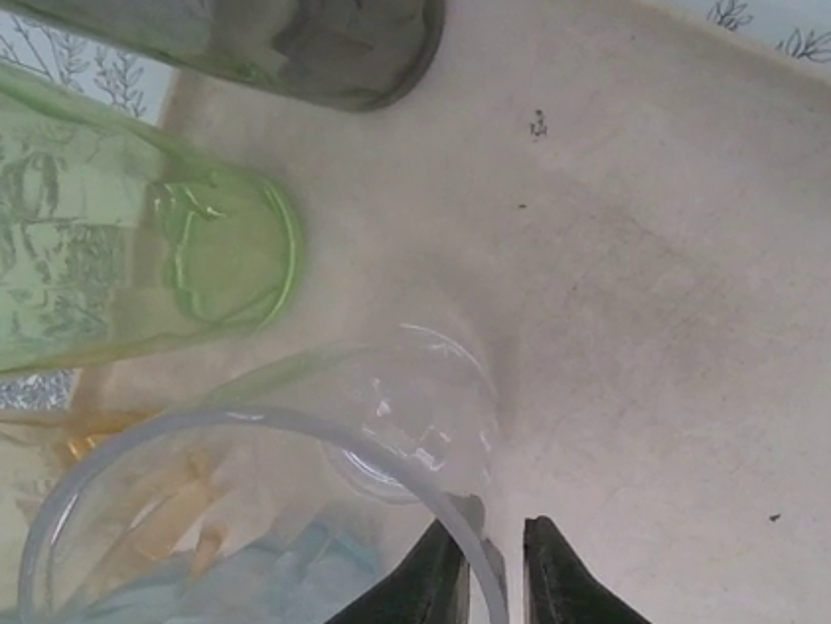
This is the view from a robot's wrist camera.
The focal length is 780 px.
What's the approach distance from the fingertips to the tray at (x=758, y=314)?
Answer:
Ignoring sideways offset, the tray at (x=758, y=314) is ahead of the fingertips along the tool axis by 0.09 m.
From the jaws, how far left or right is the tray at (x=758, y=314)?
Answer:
The side offset from the fingertips to the tray at (x=758, y=314) works out to 0.08 m right.
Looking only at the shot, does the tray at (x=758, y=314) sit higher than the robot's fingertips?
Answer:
Yes.
